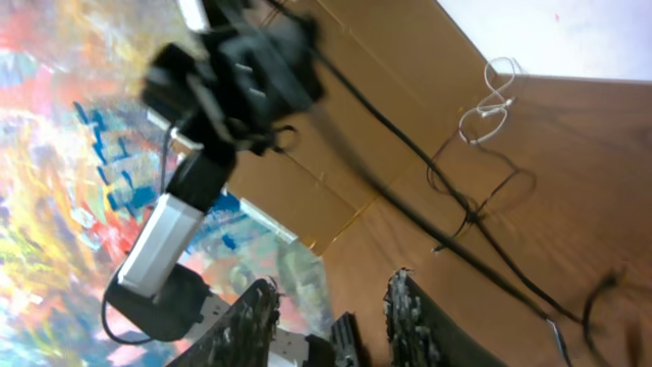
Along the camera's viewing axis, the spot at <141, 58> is 0.90 meters out.
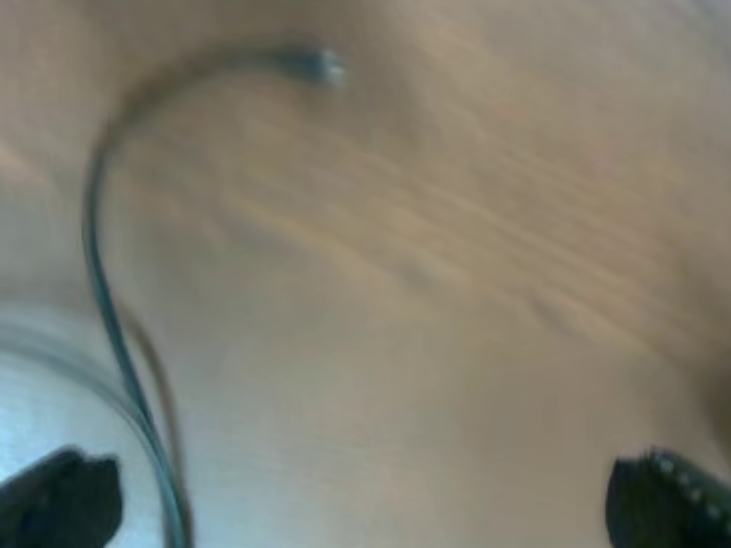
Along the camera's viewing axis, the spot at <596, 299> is 0.37 meters out.
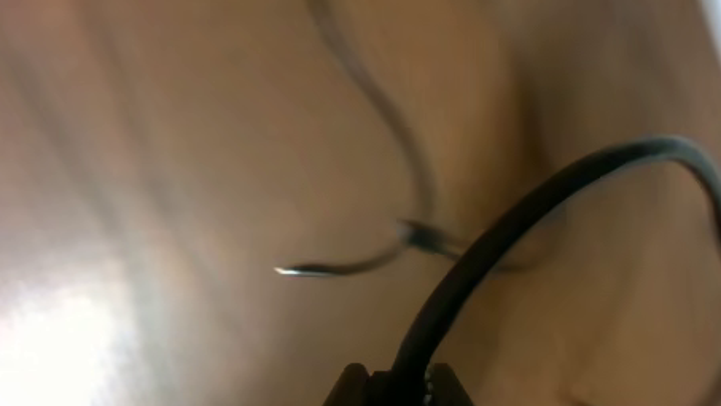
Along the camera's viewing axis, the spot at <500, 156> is 0.45 meters out.
